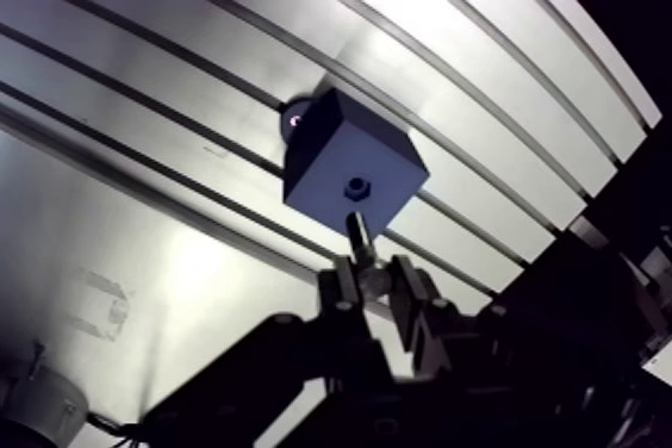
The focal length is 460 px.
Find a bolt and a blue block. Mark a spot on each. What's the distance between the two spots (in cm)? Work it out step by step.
Bolt: at (356, 236), depth ≈ 19.3 cm
Blue block: at (336, 143), depth ≈ 29.1 cm
Offset across the image ≈ 5.8 cm
Depth offset = 29.1 - 19.3 = 9.8 cm
Straight-line distance = √(offset across the image² + depth offset²) = √(5.8² + 9.8²) = 11.4 cm
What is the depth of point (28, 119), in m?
0.348
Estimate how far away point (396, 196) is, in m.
0.314
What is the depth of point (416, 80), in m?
0.335
